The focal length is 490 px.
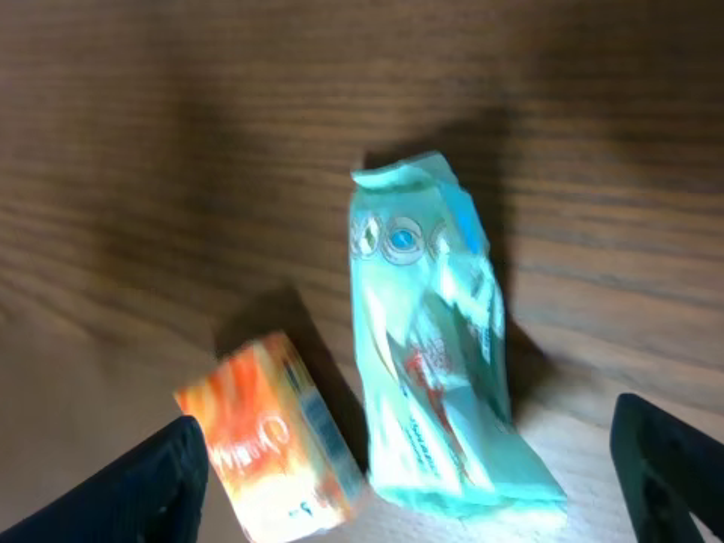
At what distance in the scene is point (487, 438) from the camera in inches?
5.62

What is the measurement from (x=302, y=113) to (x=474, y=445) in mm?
139

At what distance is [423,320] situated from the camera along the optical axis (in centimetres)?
14.5

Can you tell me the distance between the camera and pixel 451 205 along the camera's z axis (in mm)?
139

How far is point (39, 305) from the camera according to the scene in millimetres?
282

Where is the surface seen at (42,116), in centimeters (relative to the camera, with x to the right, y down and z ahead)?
(-16.4, -8.0, 26.2)

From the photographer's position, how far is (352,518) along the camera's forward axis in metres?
0.211

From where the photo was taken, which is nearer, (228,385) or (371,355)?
(371,355)

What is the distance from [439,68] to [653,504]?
14.6 cm

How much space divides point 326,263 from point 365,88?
2.73 inches

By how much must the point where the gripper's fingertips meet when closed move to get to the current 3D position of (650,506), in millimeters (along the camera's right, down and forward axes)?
(42, 5, -16)

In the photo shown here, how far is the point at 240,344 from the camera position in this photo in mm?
225

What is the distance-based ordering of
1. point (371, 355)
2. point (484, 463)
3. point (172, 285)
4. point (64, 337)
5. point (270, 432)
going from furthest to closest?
1. point (64, 337)
2. point (172, 285)
3. point (270, 432)
4. point (371, 355)
5. point (484, 463)

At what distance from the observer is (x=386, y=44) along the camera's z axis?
17.8 centimetres

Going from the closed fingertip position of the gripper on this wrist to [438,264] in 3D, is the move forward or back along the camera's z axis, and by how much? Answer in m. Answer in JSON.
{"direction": "forward", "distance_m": 0.044}

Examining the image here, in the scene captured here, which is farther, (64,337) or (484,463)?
(64,337)

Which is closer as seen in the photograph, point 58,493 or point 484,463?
point 484,463

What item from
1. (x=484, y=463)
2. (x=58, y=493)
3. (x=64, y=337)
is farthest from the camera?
(x=58, y=493)

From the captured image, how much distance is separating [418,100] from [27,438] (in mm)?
302

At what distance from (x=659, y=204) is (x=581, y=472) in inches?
3.77

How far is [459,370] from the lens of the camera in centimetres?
14.8

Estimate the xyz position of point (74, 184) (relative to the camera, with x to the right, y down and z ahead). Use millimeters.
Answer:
(-146, -44, 258)

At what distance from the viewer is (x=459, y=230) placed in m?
0.139

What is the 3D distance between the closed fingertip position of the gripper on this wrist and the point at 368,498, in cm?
12.7

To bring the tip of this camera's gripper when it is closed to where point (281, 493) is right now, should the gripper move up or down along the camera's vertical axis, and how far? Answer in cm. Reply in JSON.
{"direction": "down", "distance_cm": 4.9}

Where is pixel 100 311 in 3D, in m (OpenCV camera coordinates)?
(-0.135, 0.021, 0.262)

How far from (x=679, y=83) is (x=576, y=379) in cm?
9.9
